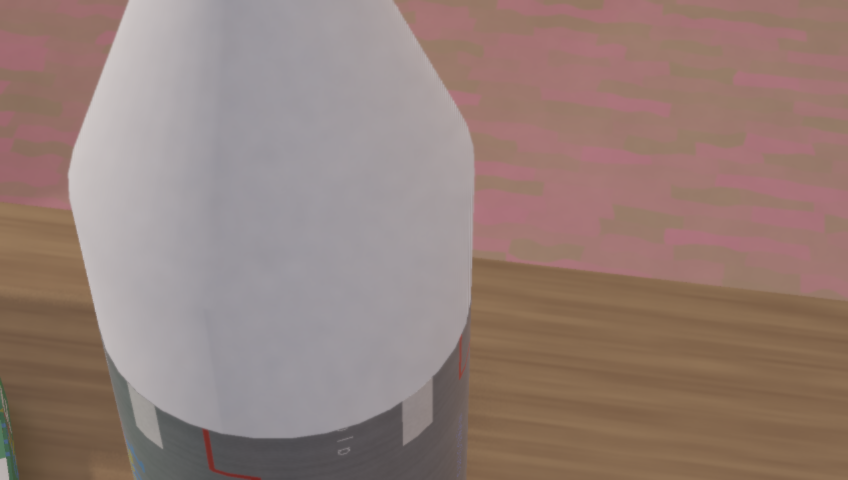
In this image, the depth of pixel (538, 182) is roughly 174 centimeters.
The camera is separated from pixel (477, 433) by 49 centimeters.
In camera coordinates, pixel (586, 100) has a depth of 183 centimeters.
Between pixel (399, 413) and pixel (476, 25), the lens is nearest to pixel (399, 413).
